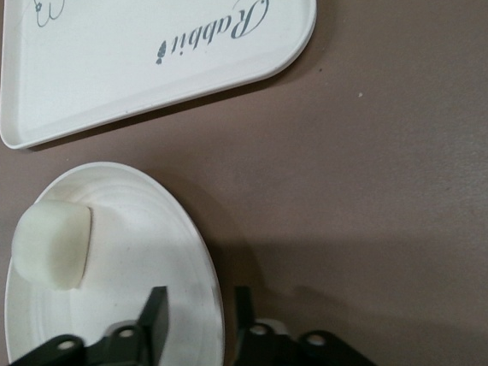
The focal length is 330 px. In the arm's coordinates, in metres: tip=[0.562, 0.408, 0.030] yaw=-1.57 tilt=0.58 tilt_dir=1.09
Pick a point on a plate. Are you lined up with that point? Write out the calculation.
Plate: at (108, 268)
Going straight down, the gripper lands at: (213, 300)
Offset right in the picture ≈ -0.086 m
Offset up in the picture ≈ 0.012 m
Picture right, in the arm's axes = (cos(yaw), sin(yaw)) = (cos(-1.57), sin(-1.57)) = (0.001, -1.000)
Picture up, in the arm's axes = (-sin(yaw), cos(yaw)) = (1.000, 0.001)
Move = offset right * picture right + offset up * picture up = -0.086 * (0.001, -1.000) + 0.012 * (1.000, 0.001) = (0.012, 0.086) m
New position = tip + move = (0.562, 0.408) + (0.012, 0.086) = (0.574, 0.494) m
Length of the move = sqrt(0.012^2 + 0.086^2) = 0.087 m
Lined up (within 0.02 m)? 0.087 >= 0.02, so no
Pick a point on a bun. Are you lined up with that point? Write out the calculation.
Bun: at (49, 242)
Going straight down, the gripper lands at: (213, 300)
Offset right in the picture ≈ -0.111 m
Offset up in the picture ≈ 0.030 m
Picture right, in the arm's axes = (cos(yaw), sin(yaw)) = (cos(-1.57), sin(-1.57)) = (0.001, -1.000)
Picture up, in the arm's axes = (-sin(yaw), cos(yaw)) = (1.000, 0.001)
Move = offset right * picture right + offset up * picture up = -0.111 * (0.001, -1.000) + 0.030 * (1.000, 0.001) = (0.030, 0.111) m
New position = tip + move = (0.562, 0.408) + (0.030, 0.111) = (0.592, 0.519) m
Length of the move = sqrt(0.030^2 + 0.111^2) = 0.115 m
Lined up (within 0.02 m)? 0.115 >= 0.02, so no
